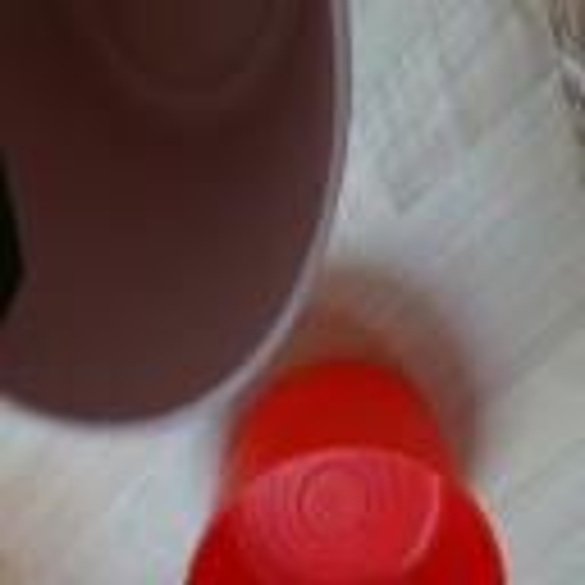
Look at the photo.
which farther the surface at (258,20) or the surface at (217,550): The surface at (217,550)
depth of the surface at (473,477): 22 cm
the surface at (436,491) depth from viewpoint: 22 cm
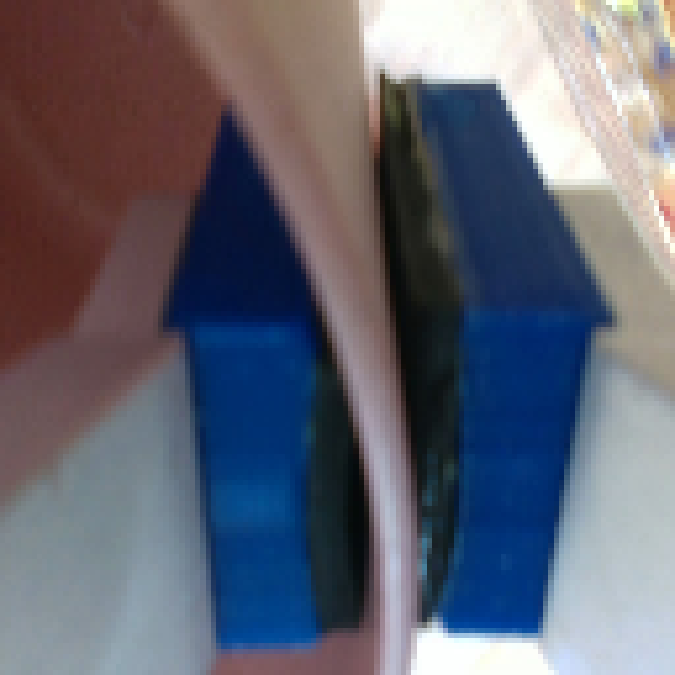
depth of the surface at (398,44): 27 cm
